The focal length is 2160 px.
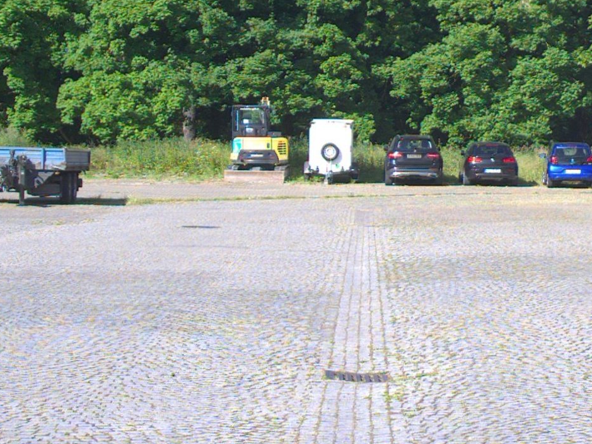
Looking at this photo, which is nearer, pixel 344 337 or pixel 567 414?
pixel 567 414

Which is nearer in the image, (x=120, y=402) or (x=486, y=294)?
(x=120, y=402)

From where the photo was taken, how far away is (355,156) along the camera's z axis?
70829 mm

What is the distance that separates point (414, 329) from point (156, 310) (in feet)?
8.54

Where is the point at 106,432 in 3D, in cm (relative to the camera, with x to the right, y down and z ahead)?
(-102, 113, 1177)

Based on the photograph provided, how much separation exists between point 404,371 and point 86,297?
6.50m

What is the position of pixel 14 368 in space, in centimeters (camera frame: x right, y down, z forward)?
(-189, 98, 1466)

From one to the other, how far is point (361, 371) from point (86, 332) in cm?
298

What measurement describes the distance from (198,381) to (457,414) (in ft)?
7.78

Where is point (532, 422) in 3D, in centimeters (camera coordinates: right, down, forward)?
(132, 111, 1208)

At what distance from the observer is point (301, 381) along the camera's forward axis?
14.6m

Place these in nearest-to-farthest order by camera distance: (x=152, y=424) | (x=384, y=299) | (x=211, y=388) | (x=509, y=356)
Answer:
(x=152, y=424) < (x=211, y=388) < (x=509, y=356) < (x=384, y=299)

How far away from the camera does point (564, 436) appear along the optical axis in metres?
11.4

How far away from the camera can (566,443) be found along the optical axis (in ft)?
36.4

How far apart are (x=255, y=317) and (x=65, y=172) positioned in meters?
33.5

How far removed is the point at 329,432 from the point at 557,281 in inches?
462

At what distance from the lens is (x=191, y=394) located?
13.6 meters

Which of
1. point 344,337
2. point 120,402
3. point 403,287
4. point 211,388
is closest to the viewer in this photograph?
point 120,402

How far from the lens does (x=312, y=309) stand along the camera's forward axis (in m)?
20.2

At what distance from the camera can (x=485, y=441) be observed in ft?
37.2

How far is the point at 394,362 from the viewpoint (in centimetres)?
1593

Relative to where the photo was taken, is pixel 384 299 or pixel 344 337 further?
pixel 384 299

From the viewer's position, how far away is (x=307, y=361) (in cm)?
1575
